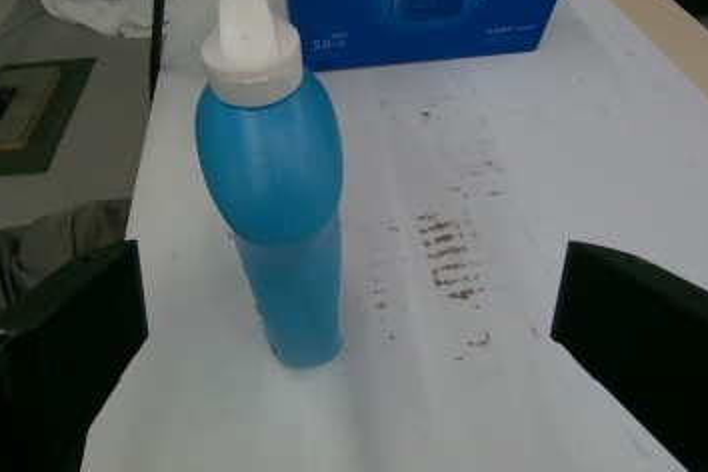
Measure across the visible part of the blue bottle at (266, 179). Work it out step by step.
Physical span ≈ 4.8 cm
Opposite edges: (206, 185), (342, 173)
Apparent span = √((342 − 206)² + (185 − 173)²) = 137 px
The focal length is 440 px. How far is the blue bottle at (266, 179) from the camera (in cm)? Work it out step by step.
Distance = focal length × physical span / apparent span = 440 × 4.8 / 137 = 15.4 cm
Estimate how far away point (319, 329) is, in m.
0.223
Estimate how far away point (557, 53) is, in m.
0.430
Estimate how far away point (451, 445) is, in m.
0.236
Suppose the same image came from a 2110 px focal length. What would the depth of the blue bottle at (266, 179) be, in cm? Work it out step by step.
Distance = focal length × physical span / apparent span = 2110 × 4.8 / 137 = 73.9 cm
